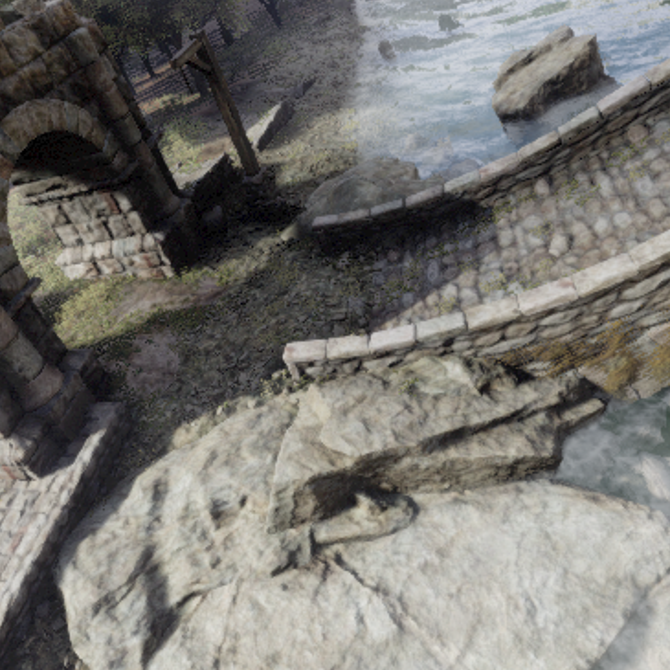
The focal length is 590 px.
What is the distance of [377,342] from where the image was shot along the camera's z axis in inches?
358

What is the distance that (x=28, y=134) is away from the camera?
30.2 ft

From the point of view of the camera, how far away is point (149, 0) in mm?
20994

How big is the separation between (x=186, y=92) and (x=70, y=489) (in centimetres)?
2322

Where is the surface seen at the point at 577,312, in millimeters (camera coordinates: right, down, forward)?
(3068, -367, 8256)

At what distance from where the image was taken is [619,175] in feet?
32.0

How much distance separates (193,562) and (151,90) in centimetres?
2973

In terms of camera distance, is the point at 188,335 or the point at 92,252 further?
the point at 92,252

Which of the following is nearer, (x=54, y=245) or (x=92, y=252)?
(x=92, y=252)

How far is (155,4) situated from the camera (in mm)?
21118

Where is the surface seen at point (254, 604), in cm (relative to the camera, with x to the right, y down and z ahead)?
(-107, 327, 769)

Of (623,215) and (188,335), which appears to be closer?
(623,215)

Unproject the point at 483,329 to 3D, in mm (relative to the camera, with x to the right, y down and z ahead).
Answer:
(1985, -151, 8625)

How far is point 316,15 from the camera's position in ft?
120

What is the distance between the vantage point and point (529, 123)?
55.0ft

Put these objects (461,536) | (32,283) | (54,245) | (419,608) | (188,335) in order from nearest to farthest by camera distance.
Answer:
1. (419,608)
2. (461,536)
3. (32,283)
4. (188,335)
5. (54,245)

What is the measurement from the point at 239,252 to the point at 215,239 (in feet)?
3.20

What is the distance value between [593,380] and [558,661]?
11.8 feet

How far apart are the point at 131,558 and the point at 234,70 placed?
85.9 feet

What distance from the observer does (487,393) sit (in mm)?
8850

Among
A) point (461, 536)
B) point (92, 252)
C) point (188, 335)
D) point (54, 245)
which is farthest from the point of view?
point (54, 245)

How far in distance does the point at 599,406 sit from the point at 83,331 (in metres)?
9.56

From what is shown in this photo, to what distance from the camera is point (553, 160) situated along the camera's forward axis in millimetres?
10698
